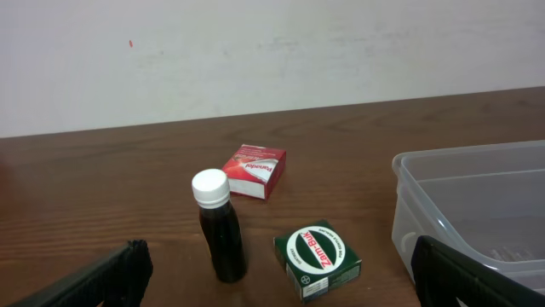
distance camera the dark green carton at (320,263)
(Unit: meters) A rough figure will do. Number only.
0.25
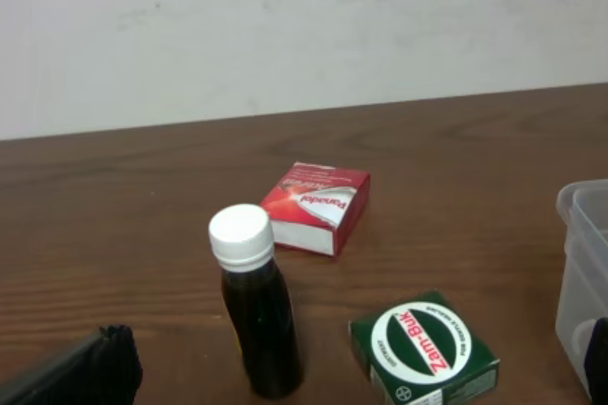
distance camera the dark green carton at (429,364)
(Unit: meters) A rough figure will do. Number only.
0.25
